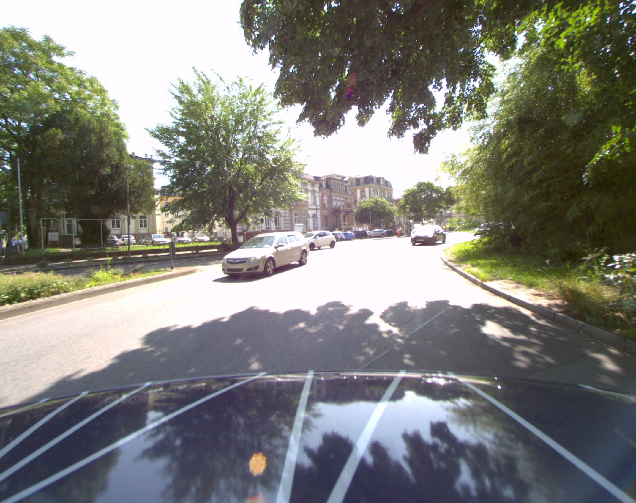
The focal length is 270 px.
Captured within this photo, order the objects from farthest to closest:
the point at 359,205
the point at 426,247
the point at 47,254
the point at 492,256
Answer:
1. the point at 359,205
2. the point at 47,254
3. the point at 426,247
4. the point at 492,256

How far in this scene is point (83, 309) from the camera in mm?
6358

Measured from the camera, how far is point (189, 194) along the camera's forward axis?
2218cm

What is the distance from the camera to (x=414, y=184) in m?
52.1

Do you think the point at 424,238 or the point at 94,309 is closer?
the point at 94,309

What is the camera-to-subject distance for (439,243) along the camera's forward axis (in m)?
23.1

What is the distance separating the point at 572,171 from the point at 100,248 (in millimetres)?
31022

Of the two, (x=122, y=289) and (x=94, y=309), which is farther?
(x=122, y=289)

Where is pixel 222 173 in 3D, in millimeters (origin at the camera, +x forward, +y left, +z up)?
(20792, 7563, 6175)

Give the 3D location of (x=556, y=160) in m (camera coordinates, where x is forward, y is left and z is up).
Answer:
(8.25, -7.23, 2.78)

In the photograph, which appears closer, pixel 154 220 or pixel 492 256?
pixel 492 256

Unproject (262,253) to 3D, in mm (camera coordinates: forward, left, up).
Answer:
(9399, 1965, -57)

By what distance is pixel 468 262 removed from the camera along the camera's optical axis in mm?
10428

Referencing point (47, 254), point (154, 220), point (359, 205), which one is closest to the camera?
point (47, 254)

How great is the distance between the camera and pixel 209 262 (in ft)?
52.4

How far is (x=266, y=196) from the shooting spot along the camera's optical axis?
2080 centimetres

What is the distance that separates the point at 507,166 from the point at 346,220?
5120 cm

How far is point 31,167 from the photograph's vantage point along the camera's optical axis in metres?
20.4

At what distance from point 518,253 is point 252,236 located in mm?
39375

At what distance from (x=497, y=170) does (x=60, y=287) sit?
46.1 ft

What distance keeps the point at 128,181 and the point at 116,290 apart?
19.5 m

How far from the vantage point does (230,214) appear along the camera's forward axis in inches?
923

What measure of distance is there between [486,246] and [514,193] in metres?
3.19
